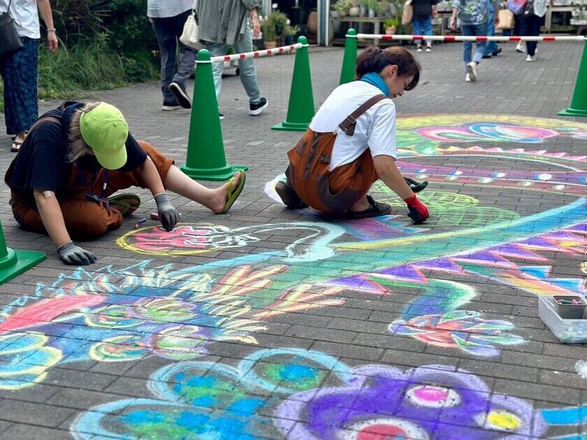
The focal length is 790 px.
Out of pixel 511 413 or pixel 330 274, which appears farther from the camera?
pixel 330 274

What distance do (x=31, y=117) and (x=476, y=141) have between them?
4.12 m

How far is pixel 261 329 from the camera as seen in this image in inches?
132

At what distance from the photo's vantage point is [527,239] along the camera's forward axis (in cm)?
456

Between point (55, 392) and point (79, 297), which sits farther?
point (79, 297)

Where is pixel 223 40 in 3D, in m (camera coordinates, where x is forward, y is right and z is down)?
(8.47, -0.75, -1.92)

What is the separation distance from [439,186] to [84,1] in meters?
7.71

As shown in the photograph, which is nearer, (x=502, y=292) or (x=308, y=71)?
(x=502, y=292)

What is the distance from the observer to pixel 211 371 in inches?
118

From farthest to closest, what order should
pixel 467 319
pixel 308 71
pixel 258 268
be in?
1. pixel 308 71
2. pixel 258 268
3. pixel 467 319

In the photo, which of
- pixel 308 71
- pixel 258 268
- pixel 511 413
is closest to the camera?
pixel 511 413

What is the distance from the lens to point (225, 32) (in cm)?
842

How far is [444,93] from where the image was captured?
10.7 m

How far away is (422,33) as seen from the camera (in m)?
15.2

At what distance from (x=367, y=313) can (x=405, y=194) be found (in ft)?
4.48

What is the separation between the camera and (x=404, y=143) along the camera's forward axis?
7445 mm

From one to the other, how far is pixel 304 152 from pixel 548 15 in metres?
16.0

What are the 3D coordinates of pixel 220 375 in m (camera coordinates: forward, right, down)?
(2.96, -0.27, 0.58)

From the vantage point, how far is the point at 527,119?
852cm

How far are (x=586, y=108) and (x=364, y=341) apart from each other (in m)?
6.38

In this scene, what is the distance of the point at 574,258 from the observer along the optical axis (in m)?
4.24

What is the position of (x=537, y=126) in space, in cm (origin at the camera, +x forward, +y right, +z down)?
(809, 250, -95)

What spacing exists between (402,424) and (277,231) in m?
2.31
